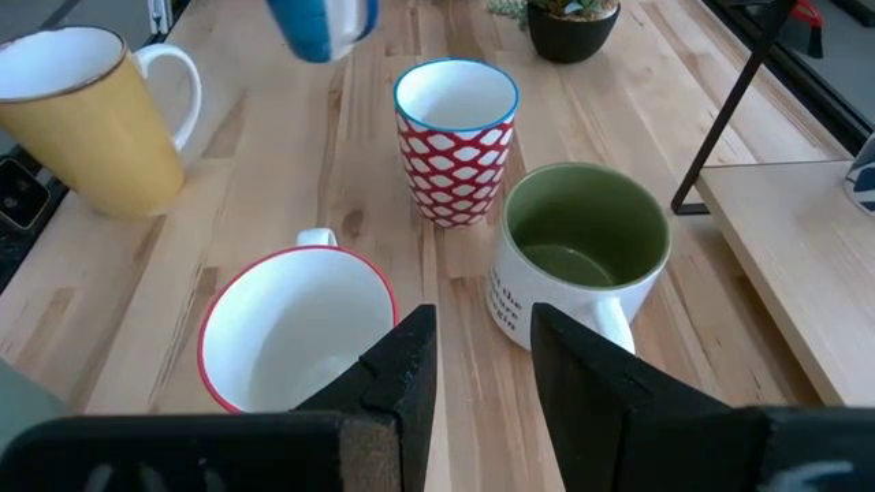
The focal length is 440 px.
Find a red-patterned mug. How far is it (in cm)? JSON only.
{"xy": [455, 137], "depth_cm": 27.3}
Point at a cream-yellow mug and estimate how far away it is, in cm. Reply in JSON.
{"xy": [82, 123], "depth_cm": 28.9}
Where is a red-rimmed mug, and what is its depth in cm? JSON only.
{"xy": [294, 335], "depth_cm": 24.9}
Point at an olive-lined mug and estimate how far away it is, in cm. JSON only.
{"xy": [581, 260], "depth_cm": 33.0}
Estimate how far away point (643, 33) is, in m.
0.57
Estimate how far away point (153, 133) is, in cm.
33.9
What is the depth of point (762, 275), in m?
0.28
